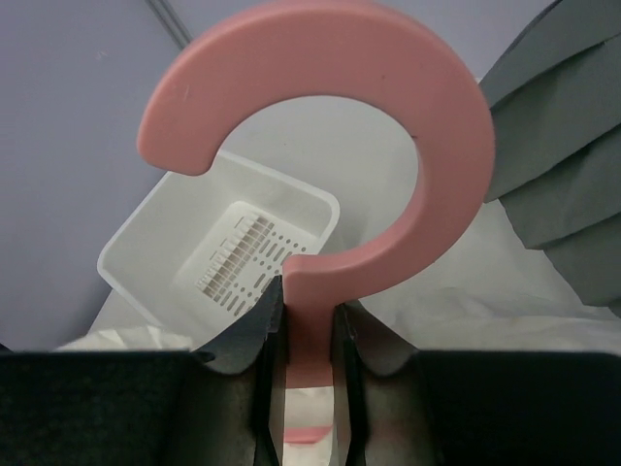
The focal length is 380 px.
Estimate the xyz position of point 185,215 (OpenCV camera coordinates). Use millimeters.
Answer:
(-239, -41, 707)

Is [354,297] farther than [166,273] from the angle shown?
No

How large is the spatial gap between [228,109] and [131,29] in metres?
0.893

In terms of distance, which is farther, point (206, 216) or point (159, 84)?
point (206, 216)

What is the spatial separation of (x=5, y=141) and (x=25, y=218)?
0.134 metres

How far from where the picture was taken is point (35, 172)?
669 mm

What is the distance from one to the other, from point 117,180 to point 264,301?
2.687 ft

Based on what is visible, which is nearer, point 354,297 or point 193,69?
point 193,69

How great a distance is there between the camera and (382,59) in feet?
0.231

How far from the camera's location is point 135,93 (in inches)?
32.10

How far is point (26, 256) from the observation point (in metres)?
0.677

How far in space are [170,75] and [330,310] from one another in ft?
0.251

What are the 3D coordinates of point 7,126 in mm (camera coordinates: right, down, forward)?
(-509, -183, 622)

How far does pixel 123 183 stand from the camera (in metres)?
0.825

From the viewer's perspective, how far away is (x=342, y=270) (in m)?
0.108

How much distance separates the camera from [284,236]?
68.8 centimetres

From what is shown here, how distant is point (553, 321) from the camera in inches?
19.82
